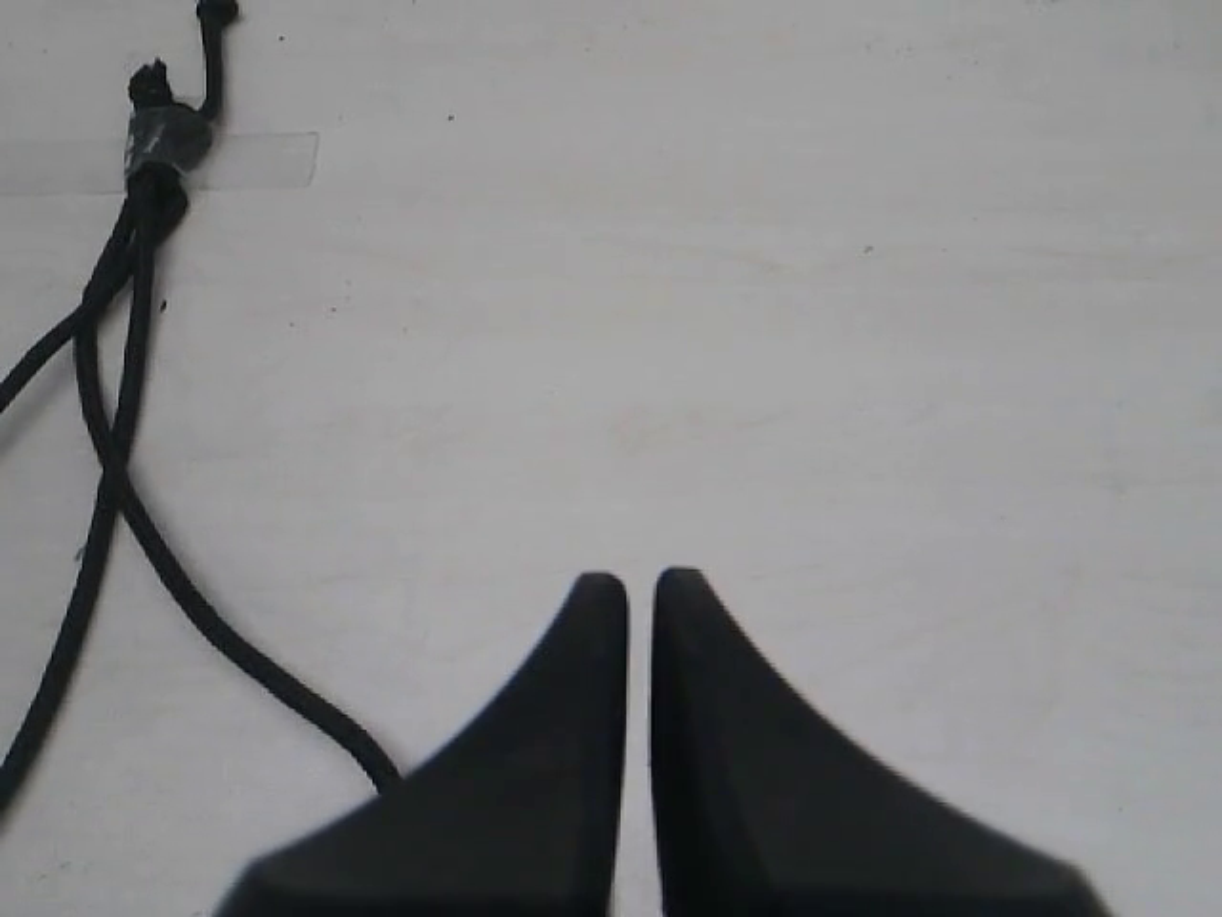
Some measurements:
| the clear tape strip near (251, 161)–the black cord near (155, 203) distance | 44 millimetres |
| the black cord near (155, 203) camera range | 371 millimetres |
